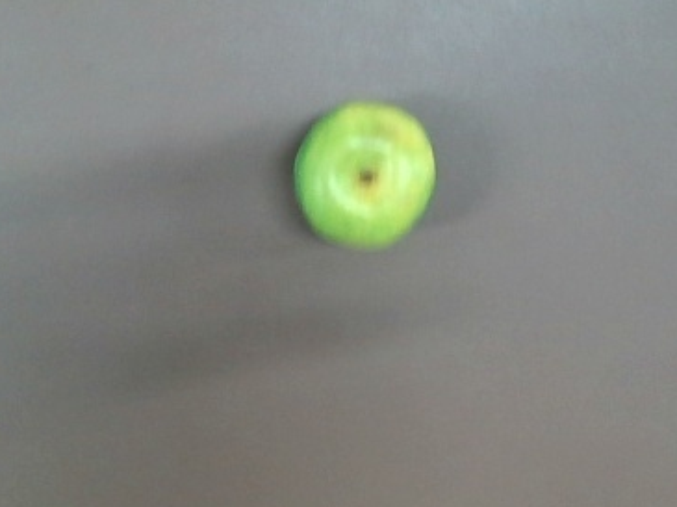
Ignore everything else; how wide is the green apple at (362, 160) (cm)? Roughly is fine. 8cm.
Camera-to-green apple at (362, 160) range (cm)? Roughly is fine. 39cm.
